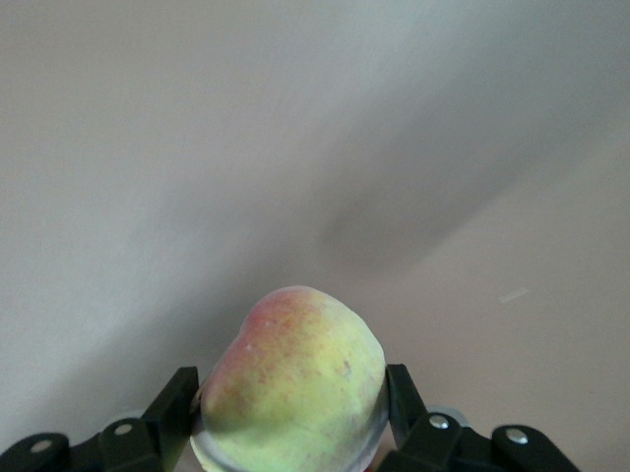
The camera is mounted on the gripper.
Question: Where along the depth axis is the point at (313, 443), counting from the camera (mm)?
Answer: It's 117 mm away.

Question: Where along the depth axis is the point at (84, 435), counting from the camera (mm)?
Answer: It's 299 mm away.

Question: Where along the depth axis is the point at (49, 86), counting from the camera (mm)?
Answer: It's 230 mm away.

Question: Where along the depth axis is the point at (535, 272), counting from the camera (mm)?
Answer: It's 261 mm away.

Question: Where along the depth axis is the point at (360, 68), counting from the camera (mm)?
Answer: It's 226 mm away.

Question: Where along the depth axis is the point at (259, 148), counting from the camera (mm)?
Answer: It's 240 mm away.

